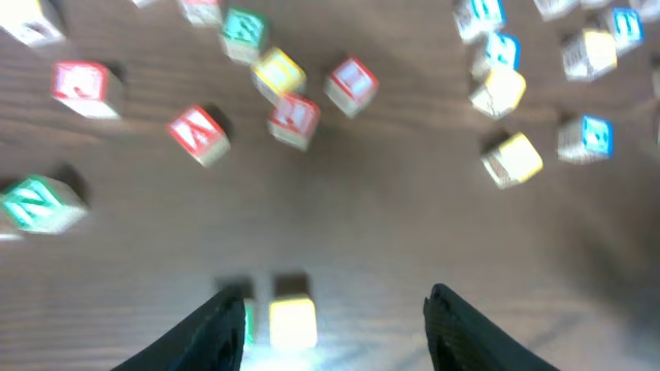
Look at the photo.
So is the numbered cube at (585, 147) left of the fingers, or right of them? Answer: Right, that's it.
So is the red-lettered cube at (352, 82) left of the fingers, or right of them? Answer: Right, that's it.
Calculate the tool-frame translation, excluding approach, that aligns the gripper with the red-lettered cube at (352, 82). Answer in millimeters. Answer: Move 16 mm right and 27 mm up.
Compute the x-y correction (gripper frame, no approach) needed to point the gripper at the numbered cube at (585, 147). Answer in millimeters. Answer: Move the gripper 229 mm right and 29 mm down.
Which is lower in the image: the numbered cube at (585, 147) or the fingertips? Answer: The fingertips are lower in the image.
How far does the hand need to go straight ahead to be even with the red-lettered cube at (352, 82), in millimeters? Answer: 217 mm from the fingertips.
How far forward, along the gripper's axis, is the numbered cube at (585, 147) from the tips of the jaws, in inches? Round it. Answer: 8 in forward.
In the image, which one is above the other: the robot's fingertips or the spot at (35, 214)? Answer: The spot at (35, 214) appears above the robot's fingertips in the image.
